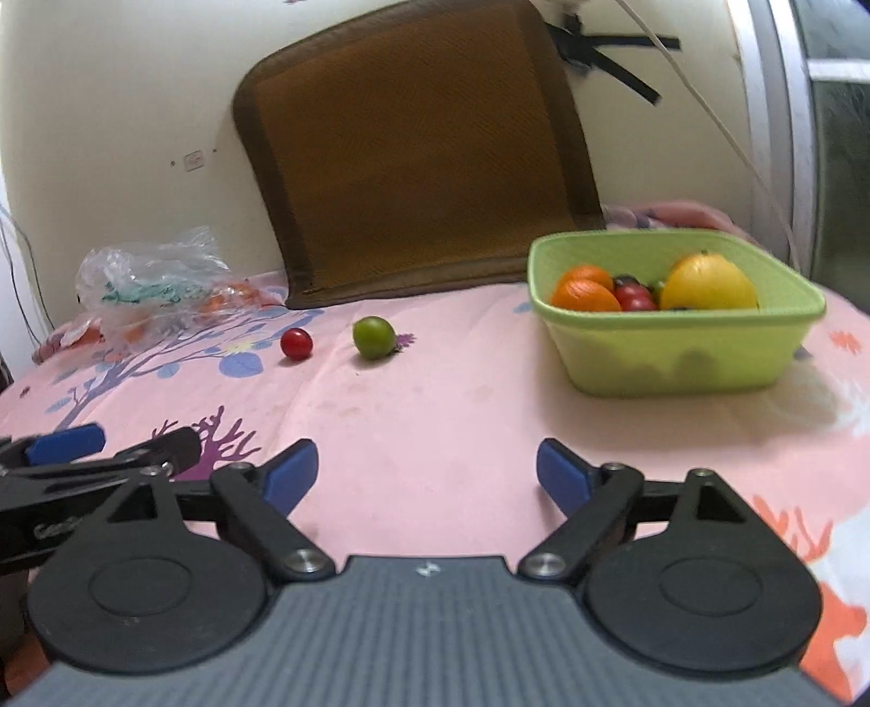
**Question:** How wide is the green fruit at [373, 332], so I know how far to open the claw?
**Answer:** Roughly 2.8 centimetres

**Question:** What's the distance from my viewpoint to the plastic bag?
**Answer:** Roughly 41.8 centimetres

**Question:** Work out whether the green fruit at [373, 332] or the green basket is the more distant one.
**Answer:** The green fruit

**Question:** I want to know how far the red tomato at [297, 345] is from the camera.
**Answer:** Roughly 30.2 centimetres

